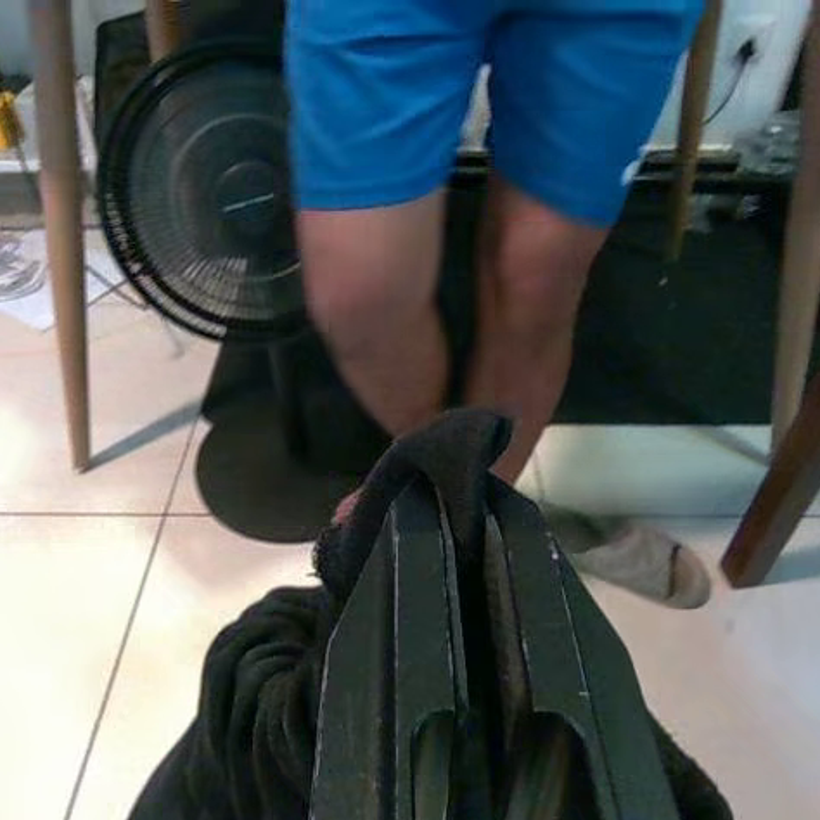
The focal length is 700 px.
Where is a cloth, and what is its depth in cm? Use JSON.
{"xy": [381, 70], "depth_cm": 48.5}
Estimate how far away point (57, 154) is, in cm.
81.2
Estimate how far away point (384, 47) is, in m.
0.477
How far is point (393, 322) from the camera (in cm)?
60.4
